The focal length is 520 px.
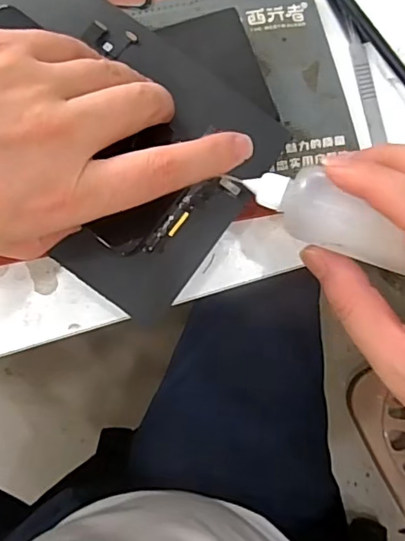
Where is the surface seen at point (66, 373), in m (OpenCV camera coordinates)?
(-0.260, 0.189, 1.015)

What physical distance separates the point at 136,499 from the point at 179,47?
1.112 feet

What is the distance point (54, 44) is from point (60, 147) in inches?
1.98

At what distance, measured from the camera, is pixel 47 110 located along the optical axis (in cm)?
17.0

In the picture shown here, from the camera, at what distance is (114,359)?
1.022 m

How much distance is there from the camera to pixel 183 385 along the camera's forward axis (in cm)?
53.9

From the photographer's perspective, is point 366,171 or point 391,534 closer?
point 366,171

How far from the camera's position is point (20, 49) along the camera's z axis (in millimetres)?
174

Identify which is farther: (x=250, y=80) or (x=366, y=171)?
(x=250, y=80)

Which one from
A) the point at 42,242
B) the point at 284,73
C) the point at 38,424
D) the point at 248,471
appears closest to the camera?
the point at 42,242

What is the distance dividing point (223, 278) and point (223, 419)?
0.254 metres

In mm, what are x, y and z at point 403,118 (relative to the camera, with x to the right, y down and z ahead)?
(120, -92, 304)

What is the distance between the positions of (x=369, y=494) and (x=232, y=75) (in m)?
0.954

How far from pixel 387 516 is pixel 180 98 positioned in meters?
0.985

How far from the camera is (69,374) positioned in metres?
1.016

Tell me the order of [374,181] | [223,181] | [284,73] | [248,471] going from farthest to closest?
[248,471] > [284,73] > [223,181] > [374,181]

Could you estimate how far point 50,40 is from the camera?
0.619 feet

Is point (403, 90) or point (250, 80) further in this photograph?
point (403, 90)

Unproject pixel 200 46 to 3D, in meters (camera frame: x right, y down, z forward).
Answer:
(-0.001, -0.123, 0.268)

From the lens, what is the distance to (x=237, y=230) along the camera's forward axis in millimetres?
295

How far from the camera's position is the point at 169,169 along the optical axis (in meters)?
0.191

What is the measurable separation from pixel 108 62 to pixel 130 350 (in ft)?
2.809

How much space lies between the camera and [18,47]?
0.174 meters
